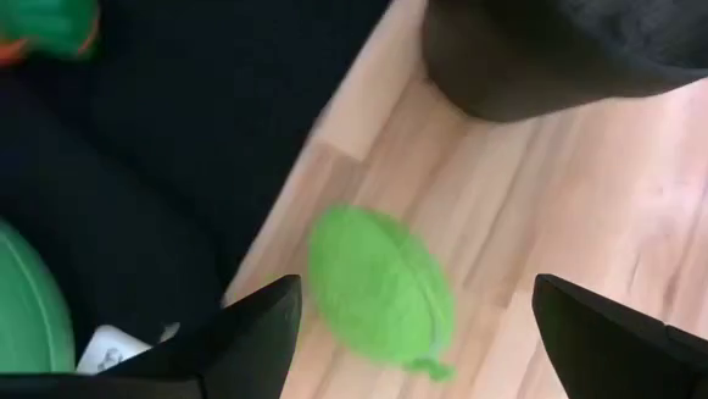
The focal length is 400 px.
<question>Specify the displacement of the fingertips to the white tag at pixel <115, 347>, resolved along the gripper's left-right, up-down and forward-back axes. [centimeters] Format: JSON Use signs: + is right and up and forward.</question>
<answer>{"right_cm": -10.8, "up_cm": -3.6, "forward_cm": 2.2}</answer>
